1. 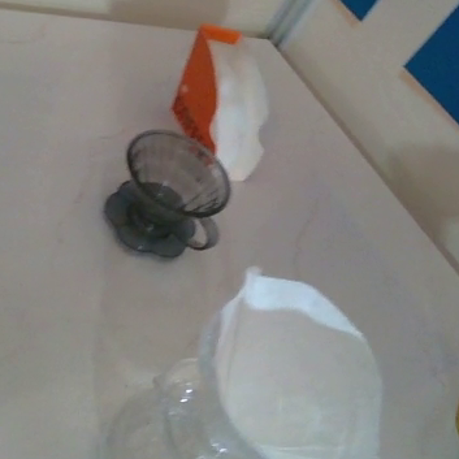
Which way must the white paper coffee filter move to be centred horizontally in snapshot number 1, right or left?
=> left
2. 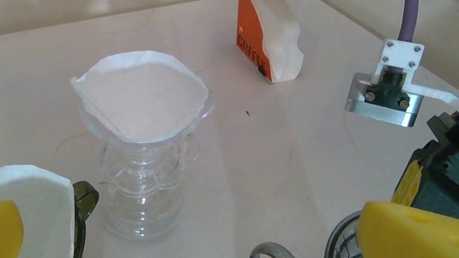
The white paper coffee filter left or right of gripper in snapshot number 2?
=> left
